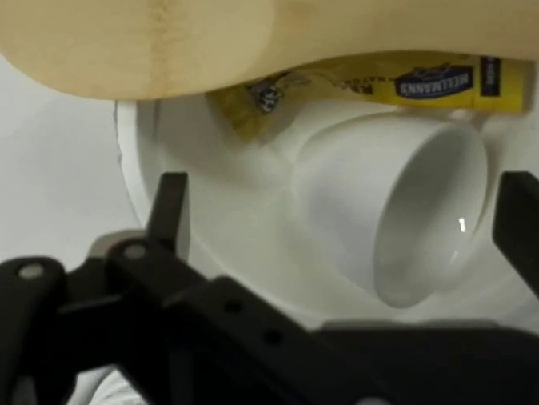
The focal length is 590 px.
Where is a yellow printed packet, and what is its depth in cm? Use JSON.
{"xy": [413, 79], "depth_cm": 19.5}
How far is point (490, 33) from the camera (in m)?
0.14
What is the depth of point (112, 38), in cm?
15.6
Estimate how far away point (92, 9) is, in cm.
15.4
